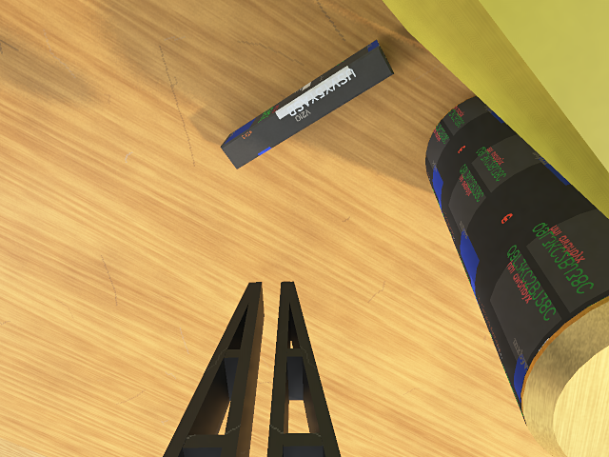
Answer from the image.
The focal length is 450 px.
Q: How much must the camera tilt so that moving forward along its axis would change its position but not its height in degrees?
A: 61°
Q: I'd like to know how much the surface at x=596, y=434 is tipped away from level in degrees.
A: 0°
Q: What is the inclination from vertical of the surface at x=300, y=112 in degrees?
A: 90°
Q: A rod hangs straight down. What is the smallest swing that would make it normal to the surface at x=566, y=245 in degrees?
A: 90°
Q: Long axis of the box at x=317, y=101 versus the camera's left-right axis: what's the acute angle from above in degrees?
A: 33°
